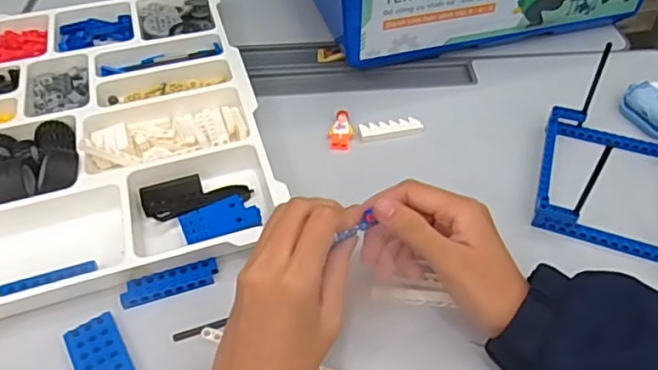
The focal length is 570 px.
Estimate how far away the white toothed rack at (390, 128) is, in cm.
52.8
